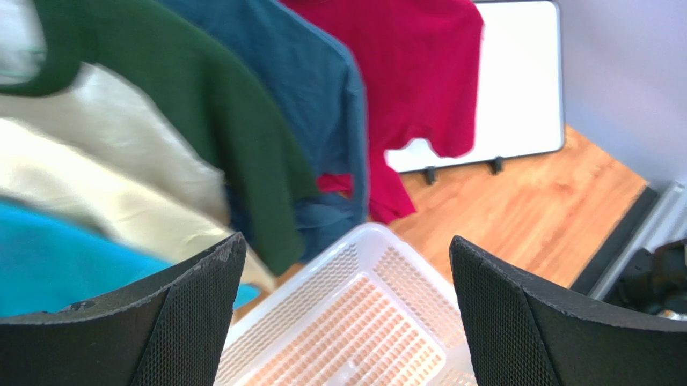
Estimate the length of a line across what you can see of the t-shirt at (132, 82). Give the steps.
True size ≈ 26.9 cm
Edges: (39, 21), (306, 197)
Size in the image = sqrt((306 - 39)^2 + (197 - 21)^2) = 320 px
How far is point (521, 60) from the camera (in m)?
0.66
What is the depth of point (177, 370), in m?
0.09
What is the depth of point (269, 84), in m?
0.36
